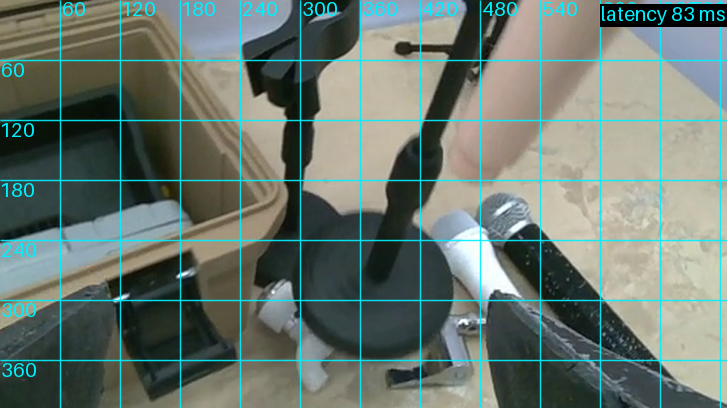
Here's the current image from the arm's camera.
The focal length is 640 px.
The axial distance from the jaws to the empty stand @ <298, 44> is twenty-six centimetres.
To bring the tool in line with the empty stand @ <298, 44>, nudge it left.
